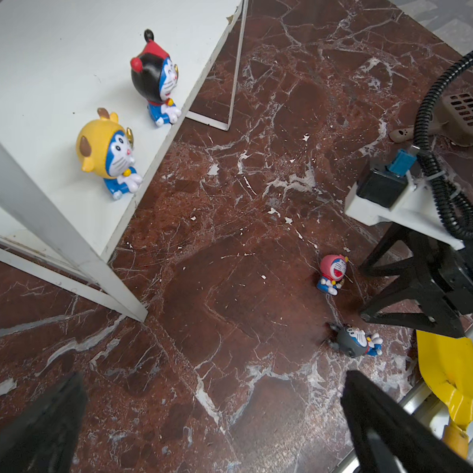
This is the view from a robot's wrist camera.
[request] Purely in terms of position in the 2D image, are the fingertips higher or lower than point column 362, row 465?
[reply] higher
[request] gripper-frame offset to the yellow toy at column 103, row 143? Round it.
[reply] left 0.06 meters; up 0.07 meters; forward 0.08 meters
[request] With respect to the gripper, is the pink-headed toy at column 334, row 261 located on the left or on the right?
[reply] right
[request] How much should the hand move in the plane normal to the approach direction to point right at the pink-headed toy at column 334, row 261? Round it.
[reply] right 0.14 meters; down 0.08 meters
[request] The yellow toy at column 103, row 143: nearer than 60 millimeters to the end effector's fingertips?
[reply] no
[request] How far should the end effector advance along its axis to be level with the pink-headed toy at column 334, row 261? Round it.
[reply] 0.20 meters
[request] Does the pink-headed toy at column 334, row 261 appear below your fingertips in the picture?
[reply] no
